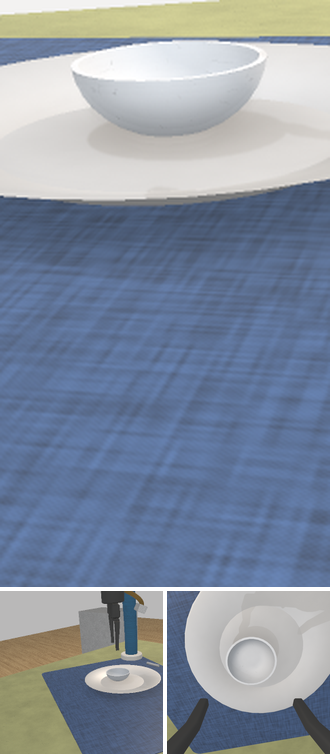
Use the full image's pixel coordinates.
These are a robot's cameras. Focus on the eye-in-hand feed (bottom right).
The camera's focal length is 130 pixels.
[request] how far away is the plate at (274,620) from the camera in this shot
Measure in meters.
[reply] 0.202 meters from the camera.
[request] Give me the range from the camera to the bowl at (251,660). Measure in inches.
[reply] Approximately 8.9 inches.
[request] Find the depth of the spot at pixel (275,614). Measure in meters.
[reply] 0.198 meters from the camera.
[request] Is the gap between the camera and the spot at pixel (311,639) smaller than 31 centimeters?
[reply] yes
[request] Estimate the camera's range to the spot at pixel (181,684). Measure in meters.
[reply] That's 0.254 meters.
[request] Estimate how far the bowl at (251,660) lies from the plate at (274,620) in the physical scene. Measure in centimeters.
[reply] About 7.4 centimeters apart.
